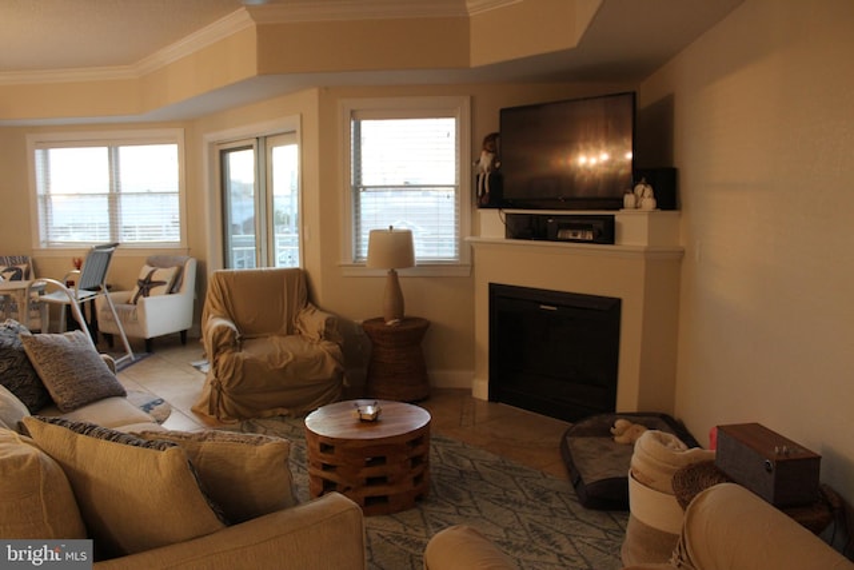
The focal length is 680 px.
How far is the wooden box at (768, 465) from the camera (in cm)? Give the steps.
Endpoints: (716, 438), (819, 491)
Real size ~ 34.9 cm
Size in the image = sqrt((819 - 716)**2 + (491 - 438)**2) = 116 px
Depth = focal length * real size / size in the image = 680 * 34.9 / 116 = 204.6 cm
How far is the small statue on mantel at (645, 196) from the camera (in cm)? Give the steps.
Endpoints: (642, 178), (648, 210)
Real size ~ 18.9 cm
Size in the image = sqrt((648 - 642)**2 + (210 - 178)**2) = 33 px
Depth = focal length * real size / size in the image = 680 * 18.9 / 33 = 389.5 cm
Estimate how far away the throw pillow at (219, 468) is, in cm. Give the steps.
Endpoints: (139, 435), (296, 503)
Real size ~ 40.7 cm
Size in the image = sqrt((296 - 139)**2 + (503 - 435)**2) = 171 px
Depth = focal length * real size / size in the image = 680 * 40.7 / 171 = 161.8 cm
